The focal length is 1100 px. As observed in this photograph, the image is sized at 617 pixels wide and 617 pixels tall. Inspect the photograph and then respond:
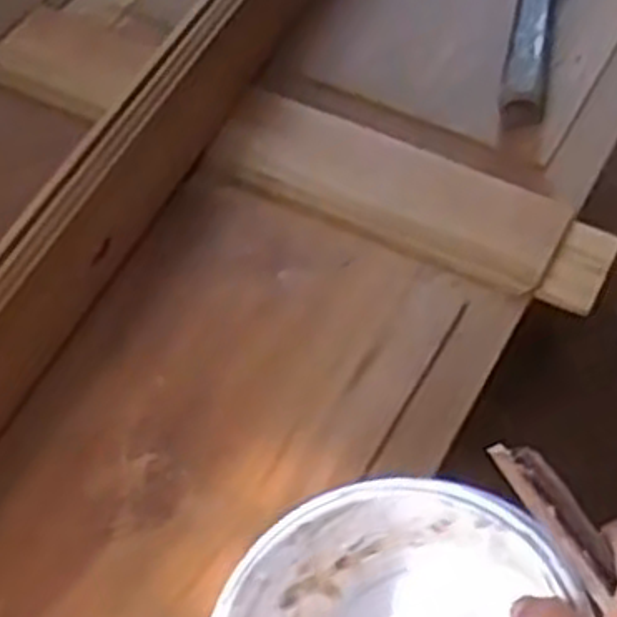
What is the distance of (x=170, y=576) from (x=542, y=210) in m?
0.48

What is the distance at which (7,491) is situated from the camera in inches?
31.38

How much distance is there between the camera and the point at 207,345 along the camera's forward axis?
35.26 inches

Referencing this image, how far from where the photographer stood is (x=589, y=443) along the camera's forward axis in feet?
5.49

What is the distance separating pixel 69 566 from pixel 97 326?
207mm

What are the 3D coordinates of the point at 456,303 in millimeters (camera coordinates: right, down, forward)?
(126, -4, 944)

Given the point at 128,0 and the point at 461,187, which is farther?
the point at 128,0

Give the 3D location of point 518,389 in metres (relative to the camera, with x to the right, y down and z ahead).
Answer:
(0.316, 0.123, 1.657)

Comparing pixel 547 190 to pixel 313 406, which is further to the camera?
pixel 547 190

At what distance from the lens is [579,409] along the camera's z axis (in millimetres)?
1674

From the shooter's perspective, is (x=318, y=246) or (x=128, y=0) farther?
(x=128, y=0)

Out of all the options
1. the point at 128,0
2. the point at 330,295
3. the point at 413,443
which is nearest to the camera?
the point at 413,443

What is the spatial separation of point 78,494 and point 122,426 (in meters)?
0.07

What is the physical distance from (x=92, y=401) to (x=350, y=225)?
293 mm

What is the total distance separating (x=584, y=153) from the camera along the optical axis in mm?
1039

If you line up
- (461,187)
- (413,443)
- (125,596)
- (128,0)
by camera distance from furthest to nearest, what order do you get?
1. (128,0)
2. (461,187)
3. (413,443)
4. (125,596)

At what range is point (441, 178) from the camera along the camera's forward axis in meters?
1.04

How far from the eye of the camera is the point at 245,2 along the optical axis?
101.4cm

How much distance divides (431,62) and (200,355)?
41.5 cm

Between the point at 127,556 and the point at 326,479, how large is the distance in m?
0.16

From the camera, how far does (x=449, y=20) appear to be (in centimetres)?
115.1

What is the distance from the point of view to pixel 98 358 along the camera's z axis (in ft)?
2.87

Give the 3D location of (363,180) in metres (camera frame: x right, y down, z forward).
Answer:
(0.051, -0.118, 1.042)
